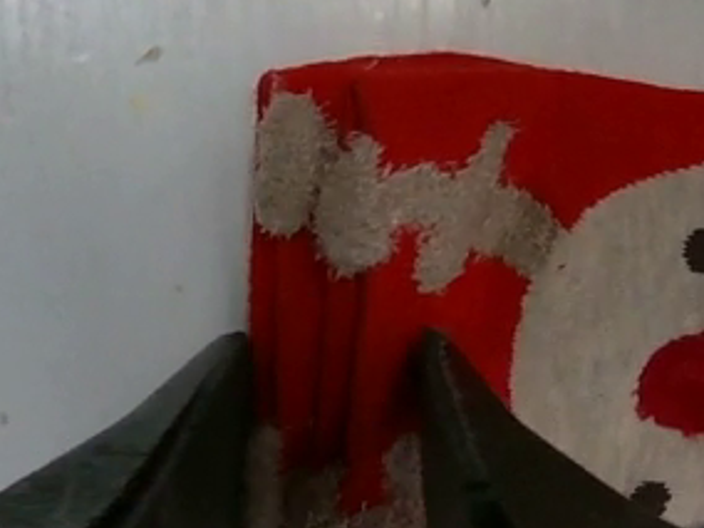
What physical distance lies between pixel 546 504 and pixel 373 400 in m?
0.06

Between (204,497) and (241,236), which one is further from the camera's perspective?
(241,236)

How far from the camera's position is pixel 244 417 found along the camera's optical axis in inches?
5.39

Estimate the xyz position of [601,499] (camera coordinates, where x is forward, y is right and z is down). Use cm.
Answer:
(8.6, 2.2, 2.1)

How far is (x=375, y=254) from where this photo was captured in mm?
132

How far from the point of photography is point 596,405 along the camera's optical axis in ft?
0.47

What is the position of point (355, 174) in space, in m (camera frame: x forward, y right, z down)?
(0.129, 0.001, -0.012)

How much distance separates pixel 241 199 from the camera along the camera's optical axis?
146mm

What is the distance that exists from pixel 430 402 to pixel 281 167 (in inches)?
1.47

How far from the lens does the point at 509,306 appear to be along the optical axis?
0.461 ft

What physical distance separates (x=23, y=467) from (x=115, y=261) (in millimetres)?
36

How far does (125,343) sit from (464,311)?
5.2 centimetres

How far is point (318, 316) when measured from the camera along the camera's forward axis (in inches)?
5.40

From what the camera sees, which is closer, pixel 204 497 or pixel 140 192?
pixel 204 497

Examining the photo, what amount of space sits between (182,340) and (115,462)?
0.06 m

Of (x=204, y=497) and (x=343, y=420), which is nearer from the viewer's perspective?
(x=204, y=497)

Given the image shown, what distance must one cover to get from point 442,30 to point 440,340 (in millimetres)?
46

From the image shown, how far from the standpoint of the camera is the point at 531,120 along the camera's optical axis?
134mm

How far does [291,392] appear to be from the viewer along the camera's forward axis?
0.455ft

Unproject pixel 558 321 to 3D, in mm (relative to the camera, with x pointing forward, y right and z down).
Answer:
(141, 30, 8)

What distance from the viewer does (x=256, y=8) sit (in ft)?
0.46
